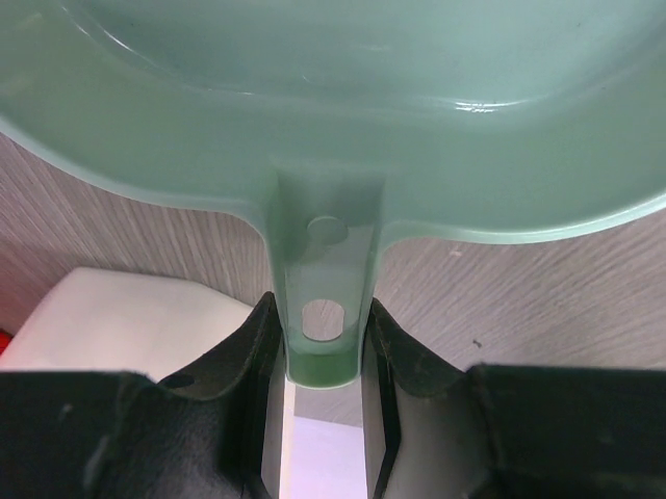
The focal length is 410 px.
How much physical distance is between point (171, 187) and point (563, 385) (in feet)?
0.25

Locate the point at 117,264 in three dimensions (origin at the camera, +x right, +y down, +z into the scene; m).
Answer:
(-0.107, 0.006, 0.201)

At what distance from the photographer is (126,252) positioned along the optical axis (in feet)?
0.62

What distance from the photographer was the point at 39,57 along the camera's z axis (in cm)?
8.0

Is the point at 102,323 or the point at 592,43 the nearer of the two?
the point at 592,43

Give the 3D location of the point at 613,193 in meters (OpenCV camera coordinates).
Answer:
(0.053, -0.011, 0.077)

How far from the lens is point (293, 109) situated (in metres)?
0.10

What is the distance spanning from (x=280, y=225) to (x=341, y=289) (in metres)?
0.03

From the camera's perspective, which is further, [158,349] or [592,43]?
[158,349]

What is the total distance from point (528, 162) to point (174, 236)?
0.14 meters

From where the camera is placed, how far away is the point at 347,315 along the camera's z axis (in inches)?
4.67

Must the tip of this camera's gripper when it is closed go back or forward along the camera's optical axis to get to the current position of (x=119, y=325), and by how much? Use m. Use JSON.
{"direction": "forward", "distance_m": 0.040}

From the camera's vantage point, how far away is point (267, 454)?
8.3cm

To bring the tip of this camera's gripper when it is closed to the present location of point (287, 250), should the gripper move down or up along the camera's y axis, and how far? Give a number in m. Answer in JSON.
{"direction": "up", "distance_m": 0.019}

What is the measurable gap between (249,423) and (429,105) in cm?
7.7

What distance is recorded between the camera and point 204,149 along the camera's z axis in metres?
0.09

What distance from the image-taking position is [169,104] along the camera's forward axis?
0.309 feet

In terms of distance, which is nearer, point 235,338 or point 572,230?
point 572,230

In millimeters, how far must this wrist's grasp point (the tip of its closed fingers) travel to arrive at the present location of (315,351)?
24

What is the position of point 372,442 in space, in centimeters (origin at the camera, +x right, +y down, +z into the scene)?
(0.9, 4.5, 9.6)

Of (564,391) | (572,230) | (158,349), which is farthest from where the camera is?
(158,349)

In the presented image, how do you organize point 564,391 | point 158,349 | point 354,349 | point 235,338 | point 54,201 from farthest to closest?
point 158,349, point 54,201, point 354,349, point 235,338, point 564,391

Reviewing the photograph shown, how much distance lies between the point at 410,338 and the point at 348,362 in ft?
0.12

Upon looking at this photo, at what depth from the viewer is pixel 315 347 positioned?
129 millimetres

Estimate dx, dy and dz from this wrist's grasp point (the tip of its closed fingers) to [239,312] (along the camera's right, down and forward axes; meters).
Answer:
(-0.047, 0.014, 0.068)

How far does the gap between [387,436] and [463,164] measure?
2.33 inches

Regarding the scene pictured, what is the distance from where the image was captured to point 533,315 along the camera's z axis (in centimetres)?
18.7
